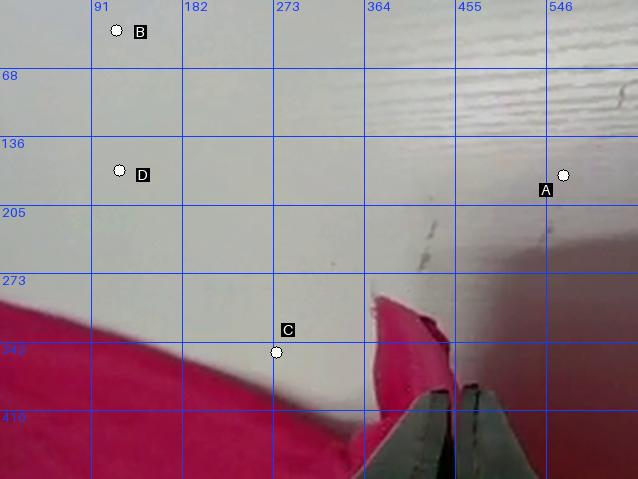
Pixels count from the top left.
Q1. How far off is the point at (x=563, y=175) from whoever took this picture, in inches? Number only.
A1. 10.3

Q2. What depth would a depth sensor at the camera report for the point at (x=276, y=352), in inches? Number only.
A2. 13.9

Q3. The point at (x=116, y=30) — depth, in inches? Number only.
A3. 14.3

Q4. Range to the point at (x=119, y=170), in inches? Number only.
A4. 15.0

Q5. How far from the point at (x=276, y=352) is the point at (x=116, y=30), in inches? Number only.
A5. 5.0

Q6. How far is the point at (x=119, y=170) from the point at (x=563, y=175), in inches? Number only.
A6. 7.2

